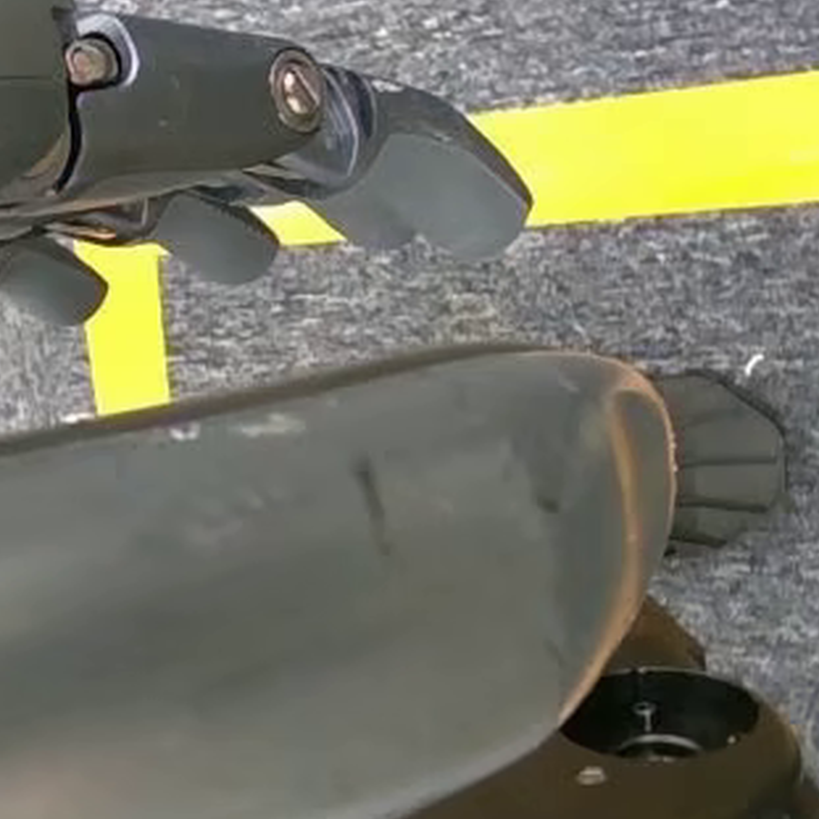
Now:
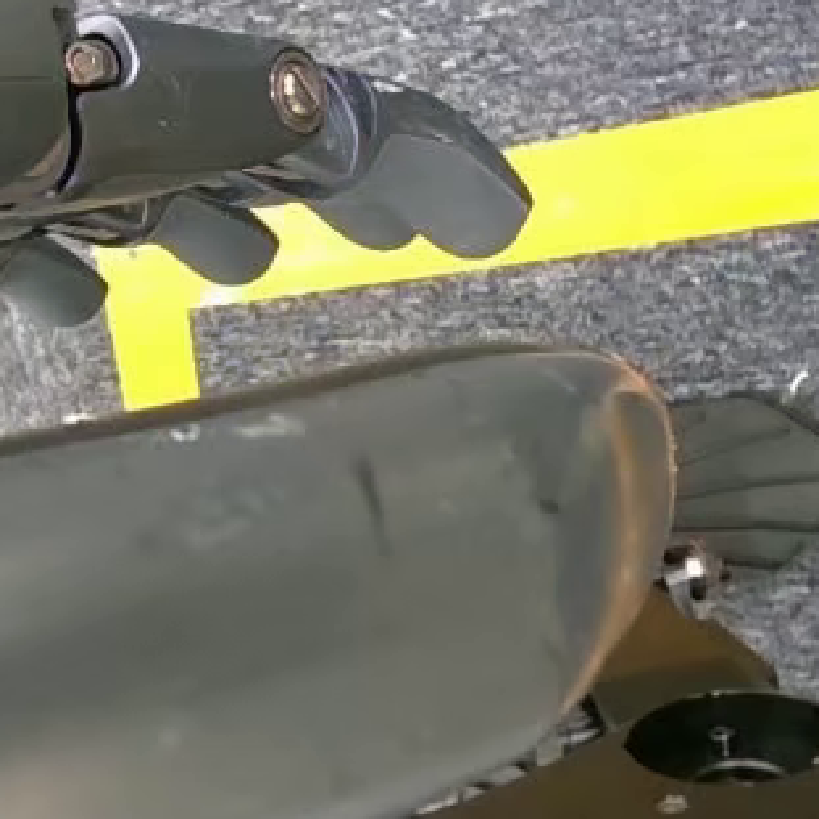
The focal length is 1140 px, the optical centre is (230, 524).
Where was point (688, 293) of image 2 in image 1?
[652, 269]
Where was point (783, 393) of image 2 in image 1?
[738, 374]
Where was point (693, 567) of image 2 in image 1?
hidden
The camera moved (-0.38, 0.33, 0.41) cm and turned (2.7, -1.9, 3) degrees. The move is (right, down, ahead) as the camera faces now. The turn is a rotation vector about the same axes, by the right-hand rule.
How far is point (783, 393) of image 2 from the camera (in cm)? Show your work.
In image 1: (738, 374)
Lens distortion: small
With the camera's turn undone = (738, 374) rotated by (-2.7, 1.9, -3) degrees = (774, 399)
Disparity in x = 774 - 783 = -9 px, too small to triangulate
Depth: about 57.4 cm
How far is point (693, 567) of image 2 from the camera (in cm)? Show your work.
In image 1: hidden, so can't triangulate
Depth: about 60.2 cm
